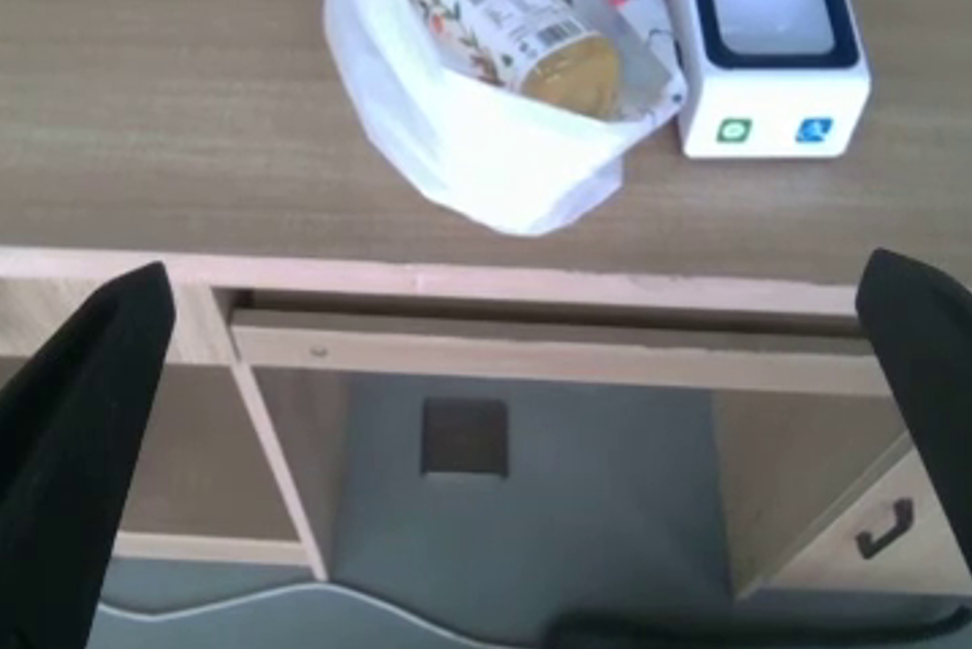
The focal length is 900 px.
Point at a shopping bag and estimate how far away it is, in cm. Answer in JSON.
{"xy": [484, 93], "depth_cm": 39.5}
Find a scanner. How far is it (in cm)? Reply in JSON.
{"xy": [775, 52], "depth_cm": 48.5}
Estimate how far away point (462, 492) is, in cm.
117.3
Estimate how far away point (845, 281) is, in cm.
47.5
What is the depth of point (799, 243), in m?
0.487
